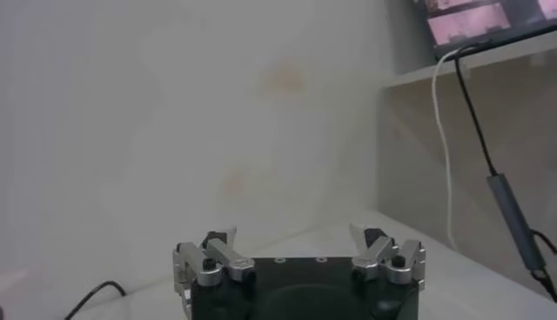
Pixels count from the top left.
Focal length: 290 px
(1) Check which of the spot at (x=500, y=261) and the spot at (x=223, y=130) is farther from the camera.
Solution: The spot at (x=500, y=261).
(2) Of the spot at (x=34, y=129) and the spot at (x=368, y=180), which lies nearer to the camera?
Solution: The spot at (x=34, y=129).
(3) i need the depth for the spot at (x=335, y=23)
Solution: Roughly 52.4 cm.
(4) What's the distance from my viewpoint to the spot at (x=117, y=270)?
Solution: Roughly 51.0 cm.
